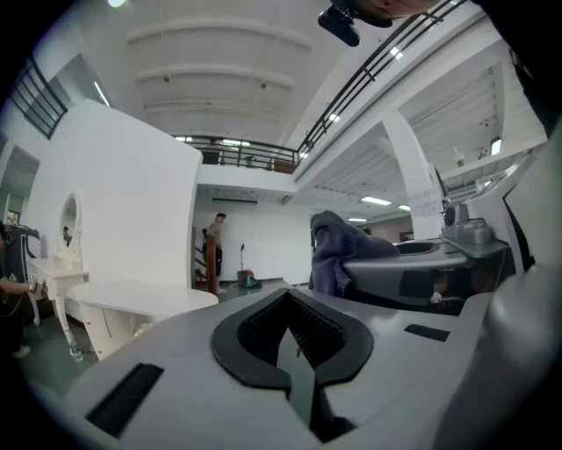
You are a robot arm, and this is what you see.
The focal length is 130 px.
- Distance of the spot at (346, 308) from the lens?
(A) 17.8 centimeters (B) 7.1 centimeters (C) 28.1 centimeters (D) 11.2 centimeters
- B
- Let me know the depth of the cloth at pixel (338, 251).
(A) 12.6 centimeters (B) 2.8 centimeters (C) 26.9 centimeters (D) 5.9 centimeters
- A
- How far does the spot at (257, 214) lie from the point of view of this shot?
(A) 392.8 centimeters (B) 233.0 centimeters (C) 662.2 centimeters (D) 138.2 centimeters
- A
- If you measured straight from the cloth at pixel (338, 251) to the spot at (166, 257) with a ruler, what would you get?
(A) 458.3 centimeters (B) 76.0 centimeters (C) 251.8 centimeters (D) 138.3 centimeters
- D
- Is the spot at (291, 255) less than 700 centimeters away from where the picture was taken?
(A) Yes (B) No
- A
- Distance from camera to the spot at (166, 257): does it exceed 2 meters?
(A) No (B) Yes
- A
